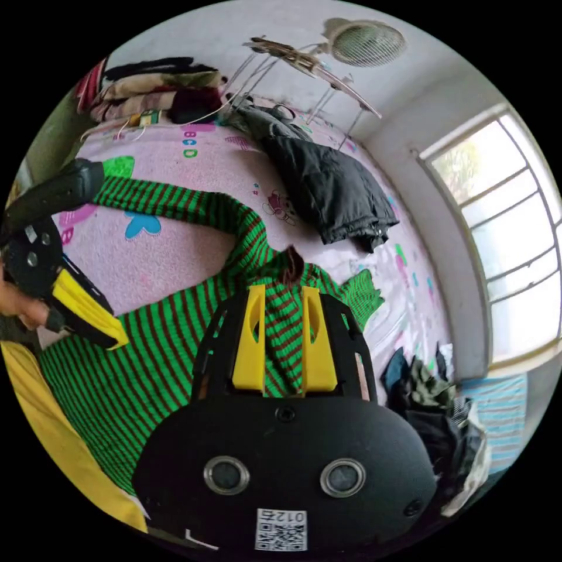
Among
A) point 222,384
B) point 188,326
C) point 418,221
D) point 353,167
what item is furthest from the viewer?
point 418,221

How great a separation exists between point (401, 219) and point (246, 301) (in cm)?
133.8

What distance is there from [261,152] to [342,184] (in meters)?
0.28

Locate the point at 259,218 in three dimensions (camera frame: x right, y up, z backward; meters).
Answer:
(-0.036, 0.113, -0.258)

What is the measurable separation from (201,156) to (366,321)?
618 mm

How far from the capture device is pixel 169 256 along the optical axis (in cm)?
23.7

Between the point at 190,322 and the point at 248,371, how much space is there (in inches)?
7.81

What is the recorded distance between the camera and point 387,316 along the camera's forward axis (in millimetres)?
483

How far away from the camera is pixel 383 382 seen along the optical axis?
0.39 m

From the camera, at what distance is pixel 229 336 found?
7.8 centimetres

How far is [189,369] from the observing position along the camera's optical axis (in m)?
0.20

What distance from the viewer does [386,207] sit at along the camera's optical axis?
2.016 ft

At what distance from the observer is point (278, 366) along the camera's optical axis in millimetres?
262

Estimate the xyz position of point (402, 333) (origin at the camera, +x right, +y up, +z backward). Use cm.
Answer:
(46.9, -18.4, -51.7)

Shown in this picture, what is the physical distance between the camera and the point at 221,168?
33.6 centimetres

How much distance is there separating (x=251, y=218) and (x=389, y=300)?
1.759 ft

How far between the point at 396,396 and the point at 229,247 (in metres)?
0.62

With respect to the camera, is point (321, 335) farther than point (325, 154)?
No

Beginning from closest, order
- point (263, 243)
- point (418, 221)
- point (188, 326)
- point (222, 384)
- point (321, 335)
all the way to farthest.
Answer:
point (222, 384) → point (321, 335) → point (188, 326) → point (263, 243) → point (418, 221)

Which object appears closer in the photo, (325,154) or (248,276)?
(248,276)

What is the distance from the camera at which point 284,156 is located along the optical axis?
1.162 feet

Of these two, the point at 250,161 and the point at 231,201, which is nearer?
the point at 231,201

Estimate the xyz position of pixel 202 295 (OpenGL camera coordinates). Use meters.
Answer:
(-0.122, -0.015, -0.241)
